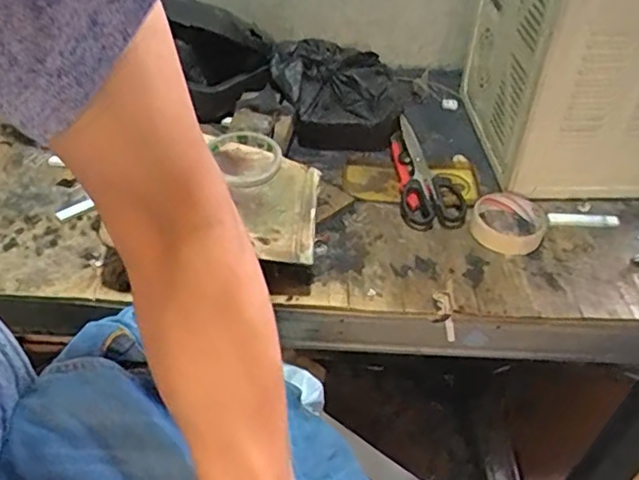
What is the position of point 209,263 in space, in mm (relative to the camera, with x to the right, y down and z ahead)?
(-60, 13, 320)

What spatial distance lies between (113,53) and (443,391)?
1.340 metres

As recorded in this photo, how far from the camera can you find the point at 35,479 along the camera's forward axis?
0.386 metres

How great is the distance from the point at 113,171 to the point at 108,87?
50 millimetres

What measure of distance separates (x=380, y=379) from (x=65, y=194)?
983 millimetres

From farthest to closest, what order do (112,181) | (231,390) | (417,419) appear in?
1. (417,419)
2. (231,390)
3. (112,181)

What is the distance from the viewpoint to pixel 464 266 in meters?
0.627

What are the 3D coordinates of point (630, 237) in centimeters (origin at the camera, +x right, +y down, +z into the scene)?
(35.1, -0.3, 66.5)

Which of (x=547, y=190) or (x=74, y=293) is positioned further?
(x=547, y=190)

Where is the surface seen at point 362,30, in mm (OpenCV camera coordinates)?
(75, -363, 1022)

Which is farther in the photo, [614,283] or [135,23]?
[614,283]

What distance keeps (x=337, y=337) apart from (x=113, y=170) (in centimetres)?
39.7

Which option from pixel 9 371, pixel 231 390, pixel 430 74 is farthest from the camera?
pixel 430 74

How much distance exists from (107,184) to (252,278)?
3.74 inches

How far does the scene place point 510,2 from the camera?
2.037 ft

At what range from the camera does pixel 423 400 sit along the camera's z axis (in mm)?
1443

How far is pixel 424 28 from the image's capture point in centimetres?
89.2

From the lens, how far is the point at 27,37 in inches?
8.86

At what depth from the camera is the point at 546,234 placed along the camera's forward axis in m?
0.663

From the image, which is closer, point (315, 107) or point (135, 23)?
point (135, 23)

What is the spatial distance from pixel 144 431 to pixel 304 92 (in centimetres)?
48.6

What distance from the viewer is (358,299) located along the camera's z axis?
1.932 feet

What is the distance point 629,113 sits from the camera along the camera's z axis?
1.999 feet
